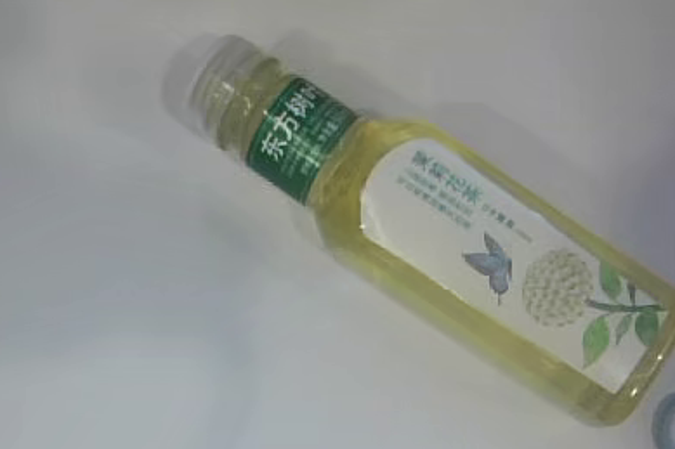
<question>Find the depth of the bottle label seen at x=308, y=122.
[A] 586 millimeters
[B] 318 millimeters</question>
<answer>B</answer>
<question>Work out how long the bottle label seen at x=308, y=122 is.
[A] 86 millimeters
[B] 39 millimeters</question>
<answer>B</answer>
<question>In this image, is the bottle label seen at x=308, y=122 narrower than 60 millimeters?
[A] Yes
[B] No</question>
<answer>A</answer>
